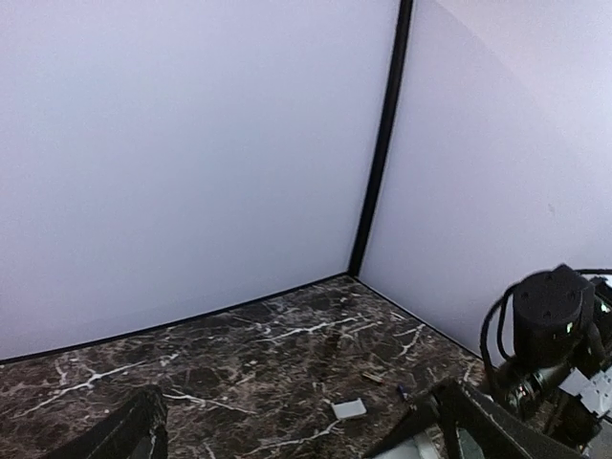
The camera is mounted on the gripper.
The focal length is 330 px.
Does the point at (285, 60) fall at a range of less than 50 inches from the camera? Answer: Yes.
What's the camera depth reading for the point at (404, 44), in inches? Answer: 31.5 inches.
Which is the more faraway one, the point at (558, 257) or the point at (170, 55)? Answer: The point at (558, 257).
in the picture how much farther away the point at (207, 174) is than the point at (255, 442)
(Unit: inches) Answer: 7.5 inches.
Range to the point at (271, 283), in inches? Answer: 33.7 inches.
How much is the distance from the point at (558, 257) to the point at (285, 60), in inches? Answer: 29.6 inches.
